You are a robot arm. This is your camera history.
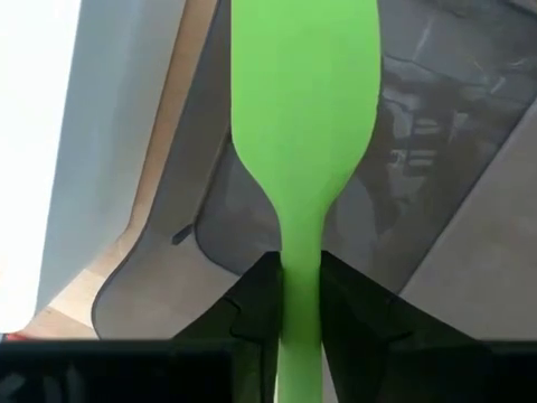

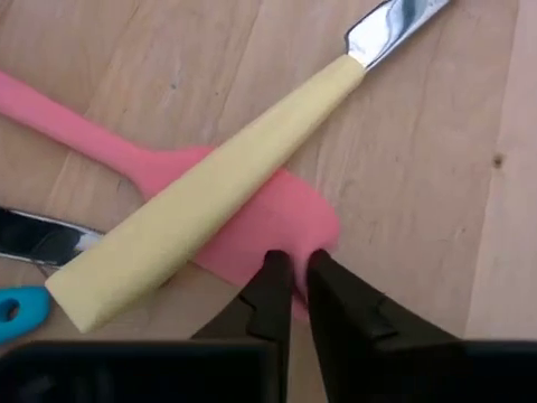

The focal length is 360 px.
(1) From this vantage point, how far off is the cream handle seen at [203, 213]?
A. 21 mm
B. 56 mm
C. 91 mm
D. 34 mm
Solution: C. 91 mm
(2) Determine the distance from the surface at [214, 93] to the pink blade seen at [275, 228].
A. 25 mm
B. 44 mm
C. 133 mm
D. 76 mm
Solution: B. 44 mm
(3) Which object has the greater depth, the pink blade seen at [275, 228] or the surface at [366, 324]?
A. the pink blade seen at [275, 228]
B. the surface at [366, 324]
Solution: A. the pink blade seen at [275, 228]
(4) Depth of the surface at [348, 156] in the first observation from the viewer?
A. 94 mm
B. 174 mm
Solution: A. 94 mm
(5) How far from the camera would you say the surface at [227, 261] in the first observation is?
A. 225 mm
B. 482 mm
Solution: A. 225 mm
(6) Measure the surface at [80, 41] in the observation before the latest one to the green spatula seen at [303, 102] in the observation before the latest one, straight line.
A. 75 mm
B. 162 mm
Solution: A. 75 mm
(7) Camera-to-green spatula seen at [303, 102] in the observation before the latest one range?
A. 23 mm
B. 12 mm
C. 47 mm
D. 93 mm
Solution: D. 93 mm
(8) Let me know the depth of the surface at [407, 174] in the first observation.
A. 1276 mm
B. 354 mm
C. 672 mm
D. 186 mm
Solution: D. 186 mm
